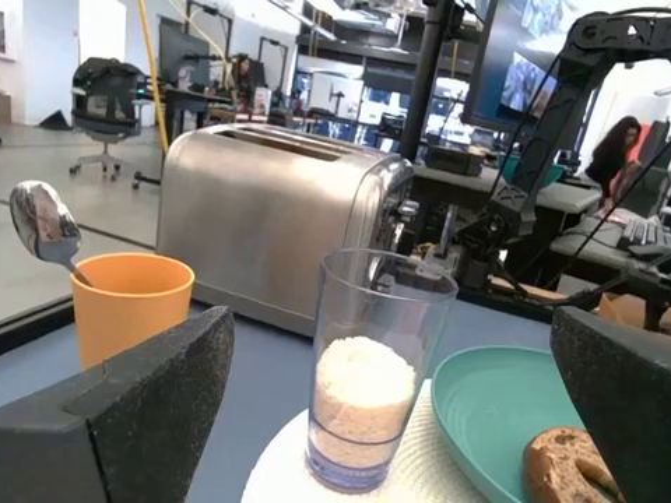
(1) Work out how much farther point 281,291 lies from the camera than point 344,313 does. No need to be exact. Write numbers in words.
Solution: Twenty-one centimetres
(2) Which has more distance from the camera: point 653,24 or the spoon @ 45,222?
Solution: Point 653,24
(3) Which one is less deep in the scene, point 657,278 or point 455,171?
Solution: Point 657,278
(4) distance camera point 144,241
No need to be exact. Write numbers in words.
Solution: Two hundred seventy-five centimetres
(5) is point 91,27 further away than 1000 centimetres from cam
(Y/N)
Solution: N
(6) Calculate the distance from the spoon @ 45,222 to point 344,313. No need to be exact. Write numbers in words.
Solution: Twenty centimetres
